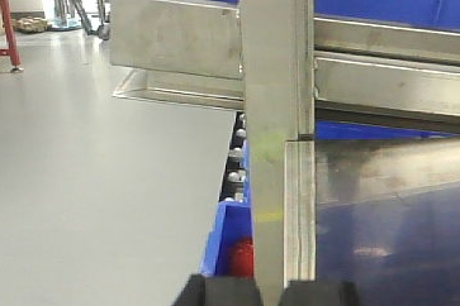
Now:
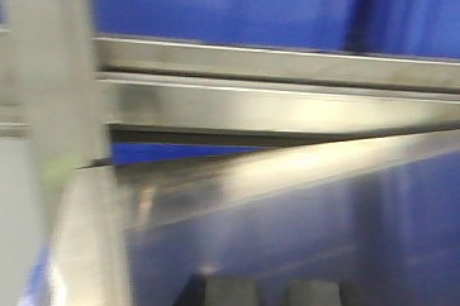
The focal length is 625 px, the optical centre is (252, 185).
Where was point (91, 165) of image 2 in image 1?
[299, 139]
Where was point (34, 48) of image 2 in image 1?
[262, 25]
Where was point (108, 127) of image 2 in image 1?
[315, 104]
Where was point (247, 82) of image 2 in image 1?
[454, 67]
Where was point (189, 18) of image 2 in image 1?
[393, 2]
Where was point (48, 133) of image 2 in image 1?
[264, 104]
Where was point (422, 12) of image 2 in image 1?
out of view
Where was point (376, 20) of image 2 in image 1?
out of view
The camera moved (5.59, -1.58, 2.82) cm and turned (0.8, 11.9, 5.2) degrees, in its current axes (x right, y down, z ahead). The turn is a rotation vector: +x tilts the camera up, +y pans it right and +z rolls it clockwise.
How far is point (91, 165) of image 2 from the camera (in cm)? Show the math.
In image 1: (299, 139)
Lens distortion: small
Corrected for the turn = (299, 139) rotated by (-0.8, -11.9, -5.2) degrees = (165, 149)
Disparity in x = 165 - 91 = 74 px
Pixels from centre = 165 - 252 = -87 px
Depth = (focal length * move right - pixels from centre * move ahead) / disparity = (625 * 5.59 - (-87) * 2.82) / 74 = (3493.75 - (-245.34)) / 74 = 3739.09 / 74 = 50.5 cm
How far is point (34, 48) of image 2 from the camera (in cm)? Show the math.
In image 1: (262, 25)
Lens distortion: small
Corrected for the turn = (262, 25) rotated by (-0.8, -11.9, -5.2) degrees = (116, 37)
Disparity in x = 116 - 34 = 82 px
Pixels from centre = 116 - 252 = -136 px
Depth = (focal length * move right - pixels from centre * move ahead) / disparity = (625 * 5.59 - (-136) * 2.82) / 82 = (3493.75 - (-383.52)) / 82 = 3877.27 / 82 = 47.3 cm
